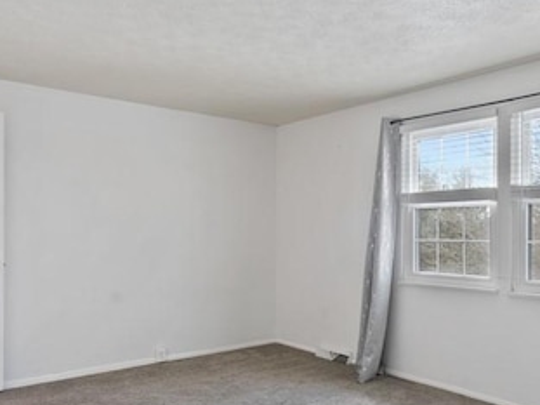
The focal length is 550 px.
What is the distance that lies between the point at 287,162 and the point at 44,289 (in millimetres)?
2567

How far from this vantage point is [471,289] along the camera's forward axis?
3889 mm

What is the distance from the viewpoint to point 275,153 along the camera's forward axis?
6.21m

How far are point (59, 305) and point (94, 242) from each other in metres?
0.59

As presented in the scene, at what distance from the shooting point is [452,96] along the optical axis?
13.6 feet

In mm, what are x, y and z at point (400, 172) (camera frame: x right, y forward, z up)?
(1104, 4572, 249)

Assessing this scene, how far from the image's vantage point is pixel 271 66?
13.2ft

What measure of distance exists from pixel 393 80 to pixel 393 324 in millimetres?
2004

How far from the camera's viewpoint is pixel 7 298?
15.5ft

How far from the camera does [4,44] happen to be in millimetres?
3886

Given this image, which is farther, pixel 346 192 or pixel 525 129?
pixel 346 192

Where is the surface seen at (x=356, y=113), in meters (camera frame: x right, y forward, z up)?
(0.82, 5.12, 0.81)

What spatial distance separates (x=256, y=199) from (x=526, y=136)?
3118 mm

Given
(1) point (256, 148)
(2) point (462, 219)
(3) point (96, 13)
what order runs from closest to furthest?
(3) point (96, 13)
(2) point (462, 219)
(1) point (256, 148)

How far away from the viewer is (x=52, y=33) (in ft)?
11.9

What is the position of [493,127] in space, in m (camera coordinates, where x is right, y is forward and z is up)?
(1.63, 3.86, 0.55)

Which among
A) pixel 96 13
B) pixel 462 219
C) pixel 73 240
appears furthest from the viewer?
pixel 73 240

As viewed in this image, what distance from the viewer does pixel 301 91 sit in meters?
4.65

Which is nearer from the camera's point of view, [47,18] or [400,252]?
[47,18]

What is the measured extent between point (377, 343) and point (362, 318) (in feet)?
0.94

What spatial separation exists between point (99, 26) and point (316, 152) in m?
2.61

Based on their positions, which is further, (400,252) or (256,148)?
(256,148)

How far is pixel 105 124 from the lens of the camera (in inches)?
205
